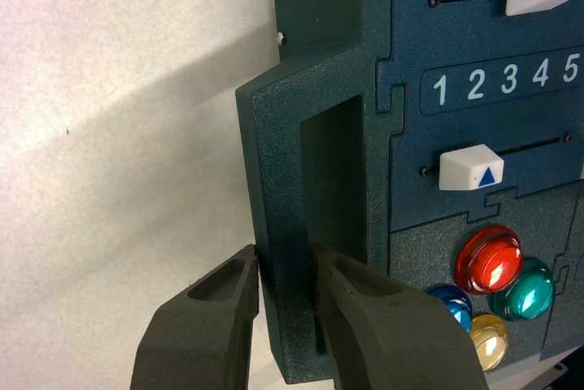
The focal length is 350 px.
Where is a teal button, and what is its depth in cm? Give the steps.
Position in the image: (523, 301)
Edge pixels: (505, 319), (549, 269)
Apparent span = sqrt((549 - 505)^2 + (319 - 269)^2) = 67 px
Physical span: about 3.0 cm
Depth = focal length * physical span / apparent span = 350 * 3.0 / 67 = 15.7 cm
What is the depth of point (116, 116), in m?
0.173
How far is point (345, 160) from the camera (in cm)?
13.0
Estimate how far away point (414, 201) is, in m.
0.132
